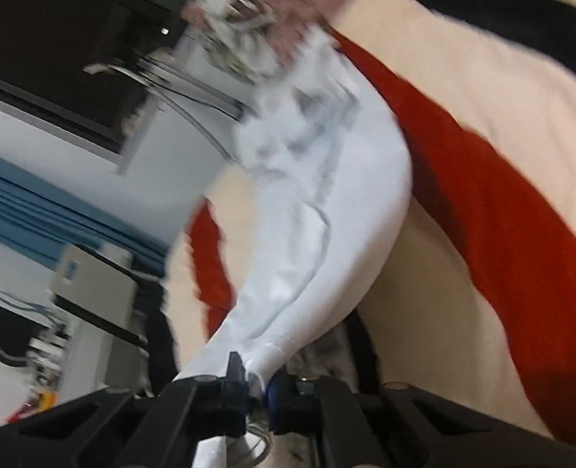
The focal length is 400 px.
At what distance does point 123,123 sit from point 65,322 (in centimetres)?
108.3

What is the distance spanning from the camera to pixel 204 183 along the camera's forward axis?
2024 millimetres

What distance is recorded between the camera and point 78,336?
1.451m

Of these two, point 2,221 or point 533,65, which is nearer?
point 533,65

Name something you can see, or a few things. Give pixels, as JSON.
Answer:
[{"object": "dark window", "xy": [39, 38]}]

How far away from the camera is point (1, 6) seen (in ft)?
4.539

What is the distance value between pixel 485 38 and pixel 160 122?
5.512ft

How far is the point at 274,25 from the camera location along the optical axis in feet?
3.854

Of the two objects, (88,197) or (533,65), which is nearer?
(533,65)

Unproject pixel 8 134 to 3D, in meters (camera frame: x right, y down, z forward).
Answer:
(-1.444, -0.561, 1.692)

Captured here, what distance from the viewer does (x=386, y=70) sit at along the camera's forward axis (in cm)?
50.2

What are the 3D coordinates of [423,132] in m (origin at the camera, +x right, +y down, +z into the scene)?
(0.140, -0.105, 0.390)

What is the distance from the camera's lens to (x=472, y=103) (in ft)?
1.183

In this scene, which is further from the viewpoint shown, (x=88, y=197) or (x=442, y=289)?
(x=88, y=197)

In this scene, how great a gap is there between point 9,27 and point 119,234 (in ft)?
4.275

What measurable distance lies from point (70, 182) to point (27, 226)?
14.02 inches

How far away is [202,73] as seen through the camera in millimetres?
1608

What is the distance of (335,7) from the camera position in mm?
996
